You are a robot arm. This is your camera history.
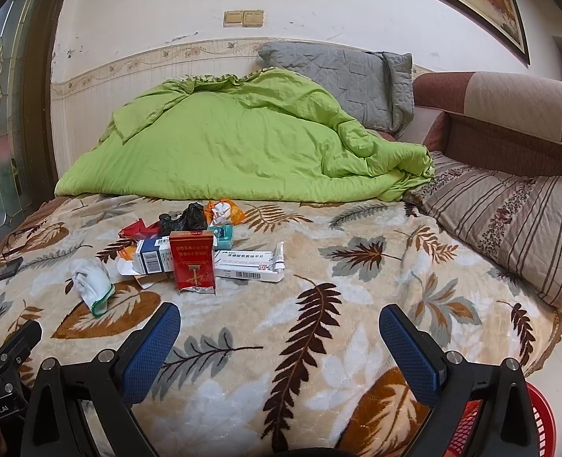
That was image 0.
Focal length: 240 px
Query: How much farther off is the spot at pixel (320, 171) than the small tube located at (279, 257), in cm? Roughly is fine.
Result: 40 centimetres
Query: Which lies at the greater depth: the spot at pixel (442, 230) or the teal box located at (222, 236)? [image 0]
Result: The spot at pixel (442, 230)
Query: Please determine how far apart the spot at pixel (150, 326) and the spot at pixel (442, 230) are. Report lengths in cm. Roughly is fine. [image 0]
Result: 62 centimetres
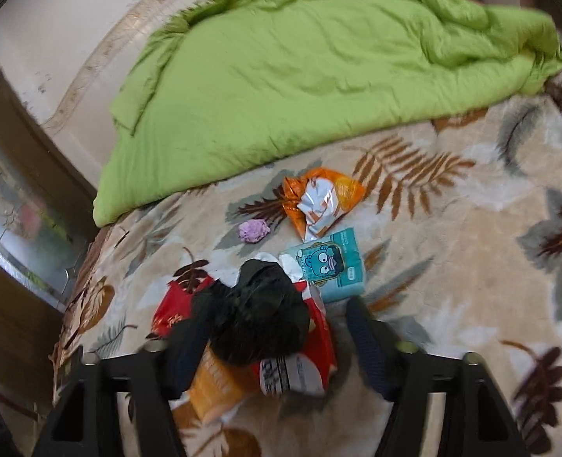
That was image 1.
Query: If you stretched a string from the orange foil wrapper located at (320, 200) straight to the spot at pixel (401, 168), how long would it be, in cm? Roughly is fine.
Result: 12 centimetres
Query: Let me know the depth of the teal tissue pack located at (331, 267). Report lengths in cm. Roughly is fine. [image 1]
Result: 19 centimetres
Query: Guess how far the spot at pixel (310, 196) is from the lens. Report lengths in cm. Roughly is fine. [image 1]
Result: 20 centimetres
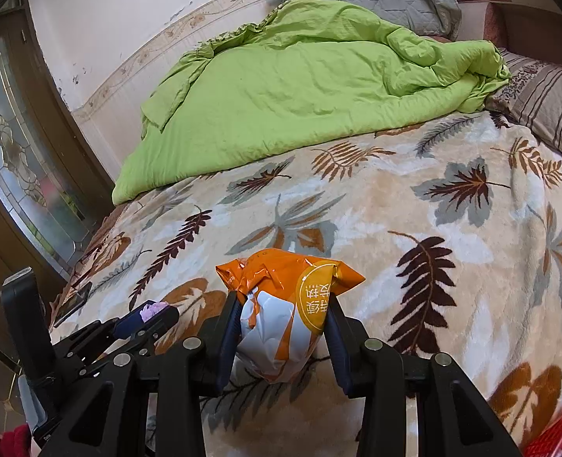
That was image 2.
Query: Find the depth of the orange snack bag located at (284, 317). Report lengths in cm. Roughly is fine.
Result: 10 centimetres
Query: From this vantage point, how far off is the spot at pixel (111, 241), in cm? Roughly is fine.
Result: 53 centimetres
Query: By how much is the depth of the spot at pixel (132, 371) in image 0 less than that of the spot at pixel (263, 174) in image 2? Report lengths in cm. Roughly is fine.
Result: 43 centimetres
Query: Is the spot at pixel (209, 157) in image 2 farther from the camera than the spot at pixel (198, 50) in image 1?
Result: Yes
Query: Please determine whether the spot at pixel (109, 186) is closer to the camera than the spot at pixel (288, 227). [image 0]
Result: No
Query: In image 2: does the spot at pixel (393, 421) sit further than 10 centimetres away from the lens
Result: No
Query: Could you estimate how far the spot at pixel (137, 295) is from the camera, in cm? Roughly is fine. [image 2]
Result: 32 centimetres
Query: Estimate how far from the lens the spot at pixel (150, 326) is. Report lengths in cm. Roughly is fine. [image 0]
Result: 8 centimetres
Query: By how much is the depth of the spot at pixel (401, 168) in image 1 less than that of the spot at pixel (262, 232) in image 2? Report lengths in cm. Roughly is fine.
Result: 9 centimetres
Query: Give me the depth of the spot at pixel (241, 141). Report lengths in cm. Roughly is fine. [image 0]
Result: 69 centimetres
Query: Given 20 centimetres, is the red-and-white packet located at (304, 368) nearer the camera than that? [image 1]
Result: Yes
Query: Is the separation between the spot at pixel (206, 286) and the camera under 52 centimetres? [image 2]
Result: Yes
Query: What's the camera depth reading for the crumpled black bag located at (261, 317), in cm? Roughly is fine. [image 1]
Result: 11 centimetres
